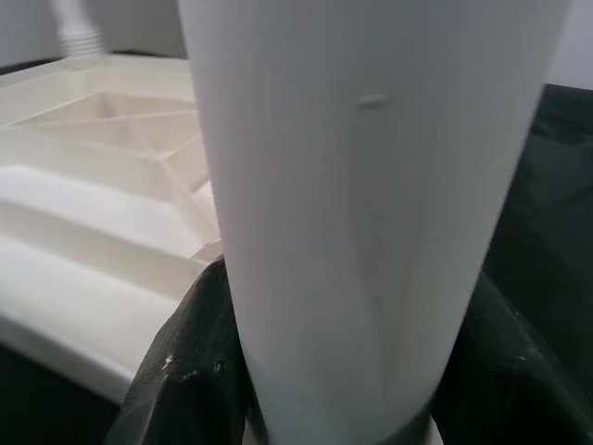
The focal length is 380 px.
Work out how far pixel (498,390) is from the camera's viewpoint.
0.055 meters

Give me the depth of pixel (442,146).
0.045 meters

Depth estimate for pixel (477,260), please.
0.054 meters

